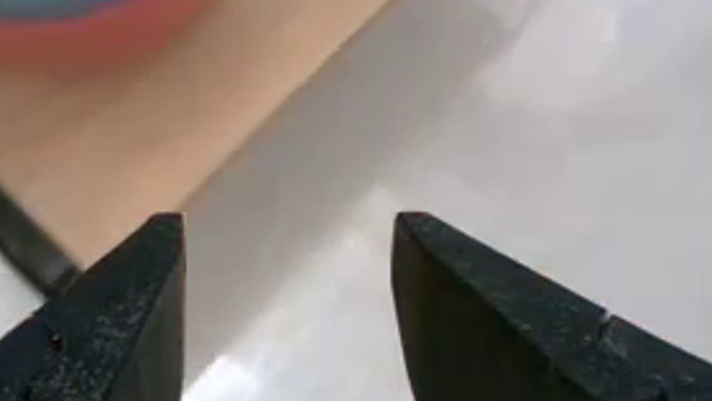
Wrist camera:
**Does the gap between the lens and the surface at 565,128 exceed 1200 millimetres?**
no

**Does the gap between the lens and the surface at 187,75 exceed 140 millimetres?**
yes

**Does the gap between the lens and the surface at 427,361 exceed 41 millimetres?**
yes

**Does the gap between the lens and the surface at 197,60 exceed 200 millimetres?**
yes

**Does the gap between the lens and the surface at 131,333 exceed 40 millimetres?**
yes

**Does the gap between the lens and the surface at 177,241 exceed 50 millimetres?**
yes

